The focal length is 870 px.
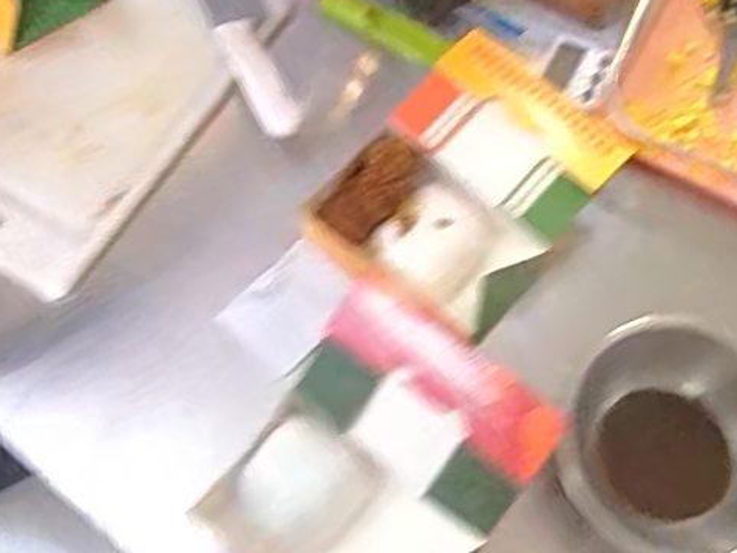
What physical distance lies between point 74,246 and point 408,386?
329mm

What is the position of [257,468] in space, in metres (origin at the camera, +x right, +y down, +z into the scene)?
(-0.078, 0.137, 0.641)

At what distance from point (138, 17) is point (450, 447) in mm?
519

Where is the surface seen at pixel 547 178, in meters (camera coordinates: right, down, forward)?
(0.145, -0.080, 0.694)

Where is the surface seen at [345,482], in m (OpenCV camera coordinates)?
(-0.015, 0.148, 0.643)

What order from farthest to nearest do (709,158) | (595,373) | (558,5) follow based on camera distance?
1. (558,5)
2. (709,158)
3. (595,373)

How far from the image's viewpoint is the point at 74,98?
31.47 inches

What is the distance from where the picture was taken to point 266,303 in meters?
0.74

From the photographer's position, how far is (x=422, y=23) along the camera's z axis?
2.800 feet

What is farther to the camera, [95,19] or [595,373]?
[95,19]

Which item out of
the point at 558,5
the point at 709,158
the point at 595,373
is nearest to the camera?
the point at 595,373

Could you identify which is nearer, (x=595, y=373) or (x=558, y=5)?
(x=595, y=373)

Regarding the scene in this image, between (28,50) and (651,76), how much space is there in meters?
0.58

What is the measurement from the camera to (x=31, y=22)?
0.83 meters

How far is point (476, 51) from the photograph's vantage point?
29.07 inches

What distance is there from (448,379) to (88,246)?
343 millimetres

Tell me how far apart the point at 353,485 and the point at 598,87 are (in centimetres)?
41.9

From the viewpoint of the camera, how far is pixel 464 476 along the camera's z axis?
0.59 metres

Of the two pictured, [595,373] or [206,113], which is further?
[206,113]

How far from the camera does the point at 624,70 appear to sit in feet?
2.59

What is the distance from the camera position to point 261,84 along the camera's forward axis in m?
0.79

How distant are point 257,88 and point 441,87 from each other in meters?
0.17

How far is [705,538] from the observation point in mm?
609
